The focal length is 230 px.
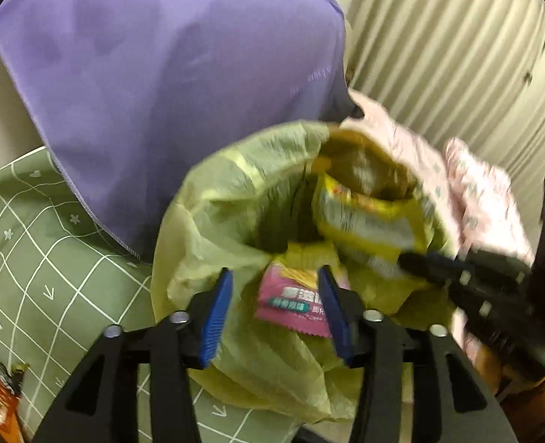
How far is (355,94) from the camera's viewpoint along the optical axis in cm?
106.3

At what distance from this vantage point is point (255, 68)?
0.261 meters

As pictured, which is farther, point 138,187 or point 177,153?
point 177,153

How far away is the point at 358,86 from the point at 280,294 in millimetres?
1941

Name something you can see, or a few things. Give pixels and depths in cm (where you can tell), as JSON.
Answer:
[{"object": "purple pillow", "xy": [163, 72], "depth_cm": 15.3}, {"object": "yellow-green trash bag", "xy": [238, 204]}, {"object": "yellow snack packet", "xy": [362, 219], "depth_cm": 16.7}, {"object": "green checked sheet", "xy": [32, 241]}, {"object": "pink snack packet", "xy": [298, 301], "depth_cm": 12.6}]

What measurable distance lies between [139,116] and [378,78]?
6.162 feet

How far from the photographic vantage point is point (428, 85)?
122.2 centimetres

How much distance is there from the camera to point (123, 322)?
6.56 inches

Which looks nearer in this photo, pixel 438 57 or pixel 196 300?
pixel 196 300

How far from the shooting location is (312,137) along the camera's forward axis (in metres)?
0.189

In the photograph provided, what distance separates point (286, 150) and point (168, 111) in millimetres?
114

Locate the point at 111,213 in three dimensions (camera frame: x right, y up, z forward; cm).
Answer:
(-14.2, 0.7, 16.8)

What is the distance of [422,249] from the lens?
142mm

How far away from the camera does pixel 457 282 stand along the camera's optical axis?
0.121m

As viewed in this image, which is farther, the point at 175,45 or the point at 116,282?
the point at 116,282

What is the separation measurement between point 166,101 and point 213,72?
6.7 centimetres

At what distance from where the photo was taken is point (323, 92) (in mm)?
569

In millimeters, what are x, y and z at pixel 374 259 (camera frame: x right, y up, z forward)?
(80, -30, 167)
